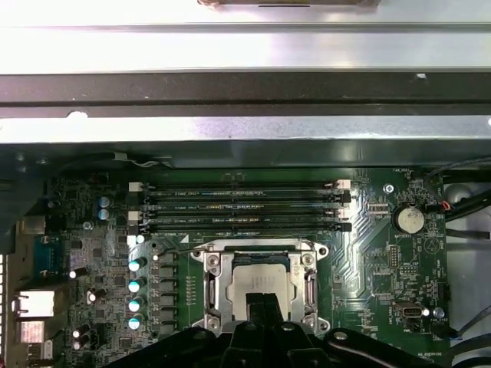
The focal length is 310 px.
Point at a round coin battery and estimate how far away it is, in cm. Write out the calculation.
Location: (408, 219)
Opposite edges: (393, 220), (424, 220)
Apparent size = 424 - 393 = 31 px
True size ≈ 2.3 cm
Distance = focal length · true size / apparent size = 310 · 2.3 / 31 = 23.0 cm
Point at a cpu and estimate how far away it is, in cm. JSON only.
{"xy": [257, 283], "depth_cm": 21.9}
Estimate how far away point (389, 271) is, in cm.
22.9
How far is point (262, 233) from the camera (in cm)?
22.8
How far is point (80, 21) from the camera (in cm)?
25.6
